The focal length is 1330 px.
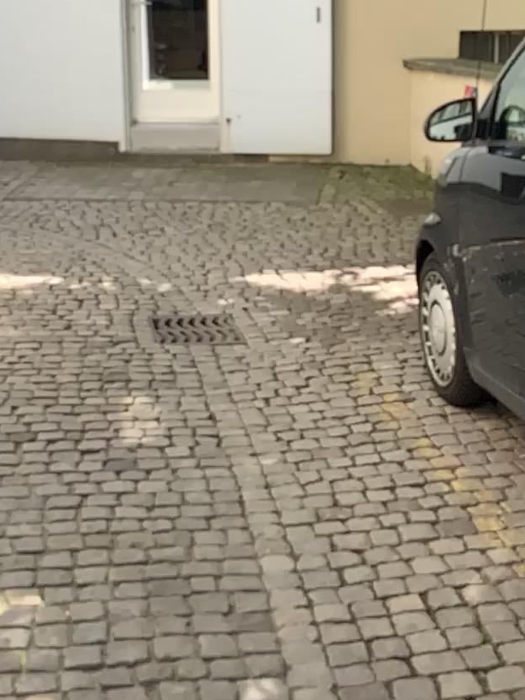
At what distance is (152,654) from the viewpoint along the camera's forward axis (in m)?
3.07

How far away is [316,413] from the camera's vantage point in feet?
15.4

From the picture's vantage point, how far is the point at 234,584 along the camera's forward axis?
3.42 metres

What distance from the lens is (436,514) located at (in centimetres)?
383

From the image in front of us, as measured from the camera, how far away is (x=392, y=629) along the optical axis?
318 centimetres
